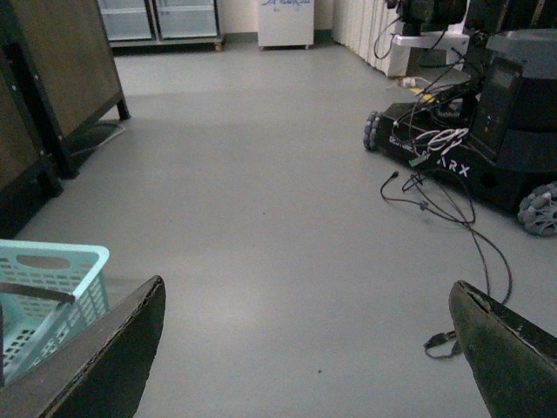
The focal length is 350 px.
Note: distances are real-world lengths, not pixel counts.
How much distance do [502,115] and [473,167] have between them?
0.200m

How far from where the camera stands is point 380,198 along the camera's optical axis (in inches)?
44.24

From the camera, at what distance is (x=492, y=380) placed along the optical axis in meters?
0.083

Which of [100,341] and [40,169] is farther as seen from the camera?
[40,169]

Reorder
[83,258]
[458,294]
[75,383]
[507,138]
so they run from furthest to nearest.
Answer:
1. [507,138]
2. [83,258]
3. [458,294]
4. [75,383]

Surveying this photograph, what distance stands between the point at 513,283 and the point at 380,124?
0.742 metres

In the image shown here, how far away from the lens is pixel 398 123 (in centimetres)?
125.0

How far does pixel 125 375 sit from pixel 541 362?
0.089 metres

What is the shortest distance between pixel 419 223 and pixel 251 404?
67.5cm

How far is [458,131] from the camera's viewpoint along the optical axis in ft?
3.595

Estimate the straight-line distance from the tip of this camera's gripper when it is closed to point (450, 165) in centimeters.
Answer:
115.8

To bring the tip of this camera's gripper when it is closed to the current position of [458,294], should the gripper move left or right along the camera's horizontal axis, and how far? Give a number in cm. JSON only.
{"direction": "right", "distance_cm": 4.2}

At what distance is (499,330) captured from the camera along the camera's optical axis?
80 millimetres

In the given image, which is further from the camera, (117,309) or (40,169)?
(40,169)

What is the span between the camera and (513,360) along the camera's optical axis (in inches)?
3.00

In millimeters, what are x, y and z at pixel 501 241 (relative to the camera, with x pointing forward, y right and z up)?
(924, 599, -76)

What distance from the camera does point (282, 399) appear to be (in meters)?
0.603

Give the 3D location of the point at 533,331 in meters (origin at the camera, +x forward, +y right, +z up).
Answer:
(0.077, 0.057, -0.026)

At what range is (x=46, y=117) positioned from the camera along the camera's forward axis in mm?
1154

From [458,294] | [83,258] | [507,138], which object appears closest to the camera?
[458,294]

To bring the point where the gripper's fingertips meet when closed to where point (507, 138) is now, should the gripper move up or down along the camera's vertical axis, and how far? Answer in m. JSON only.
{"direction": "up", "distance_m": 0.215}

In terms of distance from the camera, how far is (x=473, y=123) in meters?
1.005

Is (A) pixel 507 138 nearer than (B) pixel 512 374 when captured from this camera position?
No

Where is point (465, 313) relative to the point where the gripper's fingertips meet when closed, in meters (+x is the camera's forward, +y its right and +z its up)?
(-0.008, 0.042, -0.004)

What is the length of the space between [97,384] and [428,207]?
1125 millimetres

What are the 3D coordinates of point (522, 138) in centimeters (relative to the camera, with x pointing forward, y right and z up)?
(86.6, 61.5, 19.0)

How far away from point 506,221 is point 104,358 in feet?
3.822
